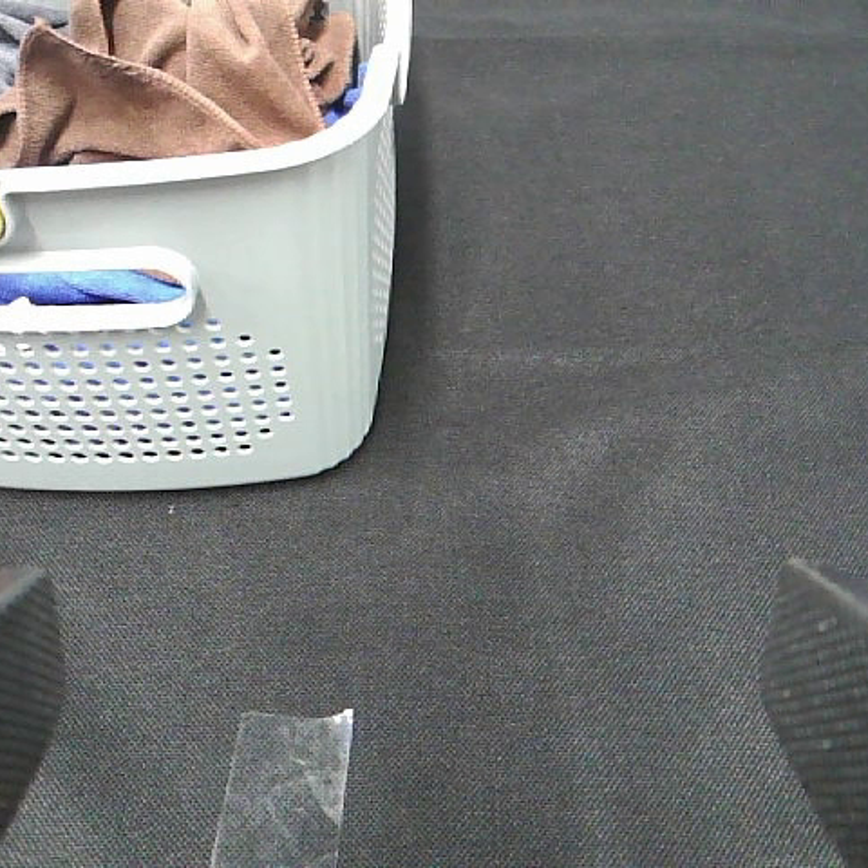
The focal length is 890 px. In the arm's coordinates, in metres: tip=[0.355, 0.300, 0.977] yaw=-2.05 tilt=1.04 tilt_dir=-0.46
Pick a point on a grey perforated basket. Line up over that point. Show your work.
Grey perforated basket: at (201, 342)
Spot straight below the gripper: below the image
Offset right in the image ~ -0.079 m
Offset up in the image ~ 0.169 m
Image right, in the arm's axes = (cos(yaw), sin(yaw)) = (cos(-2.05), sin(-2.05)) = (-0.461, -0.887)
Image up, in the arm's axes = (-sin(yaw), cos(yaw)) = (0.887, -0.461)
Move = offset right * image right + offset up * image up = -0.079 * (-0.461, -0.887) + 0.169 * (0.887, -0.461) = (0.186, -0.008) m
Target = tip + move = (0.355, 0.300) + (0.186, -0.008) = (0.541, 0.292) m
Length of the move = sqrt(0.186**2 + (-0.008)**2) = 0.186 m
Lined up before the move (within 0.02 m)? 0.186 >= 0.02, so no
